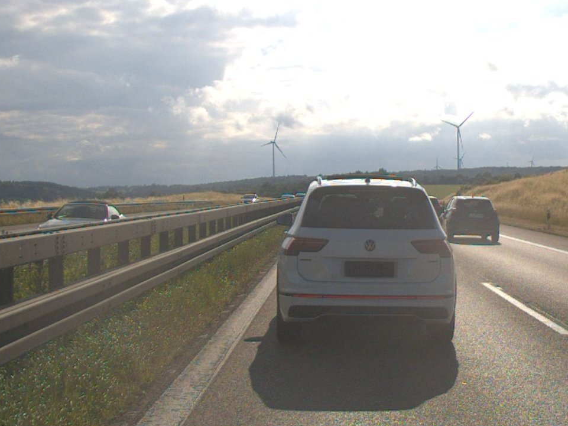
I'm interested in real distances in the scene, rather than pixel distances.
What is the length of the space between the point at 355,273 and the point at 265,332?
197 cm

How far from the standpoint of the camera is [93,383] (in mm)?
6784

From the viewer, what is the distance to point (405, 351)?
30.0 feet

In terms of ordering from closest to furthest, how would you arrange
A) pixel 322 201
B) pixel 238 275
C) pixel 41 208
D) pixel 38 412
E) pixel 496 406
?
pixel 38 412
pixel 496 406
pixel 322 201
pixel 238 275
pixel 41 208

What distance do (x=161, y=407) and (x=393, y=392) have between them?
1782mm

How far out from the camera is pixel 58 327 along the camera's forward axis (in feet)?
23.5

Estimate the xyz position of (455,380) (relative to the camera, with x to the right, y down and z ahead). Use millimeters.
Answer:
(1427, 1327, 7893)

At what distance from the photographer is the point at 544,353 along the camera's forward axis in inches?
360

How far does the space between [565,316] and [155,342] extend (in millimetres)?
5587

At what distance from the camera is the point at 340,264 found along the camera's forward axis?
8900 millimetres

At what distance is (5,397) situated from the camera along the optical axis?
5.70m

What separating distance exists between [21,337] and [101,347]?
1180mm

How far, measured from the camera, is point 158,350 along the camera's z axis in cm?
888

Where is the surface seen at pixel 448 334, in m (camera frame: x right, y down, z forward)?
(1.58, 1.11, 9.06)

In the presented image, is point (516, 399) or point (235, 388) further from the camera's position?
point (235, 388)

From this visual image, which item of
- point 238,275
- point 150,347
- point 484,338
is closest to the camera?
point 150,347

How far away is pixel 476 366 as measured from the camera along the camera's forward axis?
27.7ft

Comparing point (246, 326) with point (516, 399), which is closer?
point (516, 399)

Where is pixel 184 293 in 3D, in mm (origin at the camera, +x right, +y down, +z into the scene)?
(-1132, 876, 11046)

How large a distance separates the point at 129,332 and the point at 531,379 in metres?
3.50

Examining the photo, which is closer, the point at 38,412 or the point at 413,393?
the point at 38,412

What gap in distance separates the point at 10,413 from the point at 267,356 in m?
3.74

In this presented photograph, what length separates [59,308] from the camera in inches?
279
